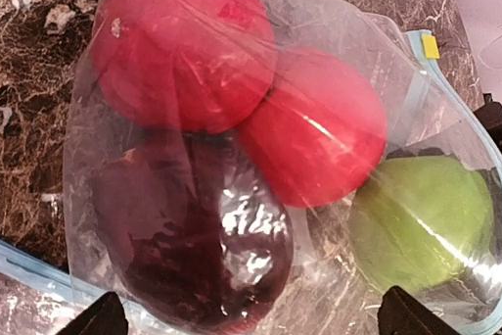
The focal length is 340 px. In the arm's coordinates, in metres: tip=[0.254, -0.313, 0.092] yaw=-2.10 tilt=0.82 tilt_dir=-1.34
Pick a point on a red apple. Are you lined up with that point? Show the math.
Red apple: pixel (316, 136)
Where the gripper would land, going straight down: (240, 305)
Offset right in the picture ≈ 0.034 m
Offset up in the picture ≈ 0.056 m
Picture right, in the arm's axes = (cos(yaw), sin(yaw)) = (cos(-2.10), sin(-2.10)) = (-0.505, -0.863)
Picture up, in the arm's axes = (-sin(yaw), cos(yaw)) = (0.863, -0.505)
Move = offset right · picture right + offset up · picture up = 0.034 · (-0.505, -0.863) + 0.056 · (0.863, -0.505) = (0.031, -0.058) m
New position = tip + move = (0.254, -0.313) + (0.031, -0.058) = (0.285, -0.371) m
Distance to move = √(0.031² + (-0.058)²) = 0.066 m
Lined up (within 0.02 m)? 0.066 ≥ 0.02, so no
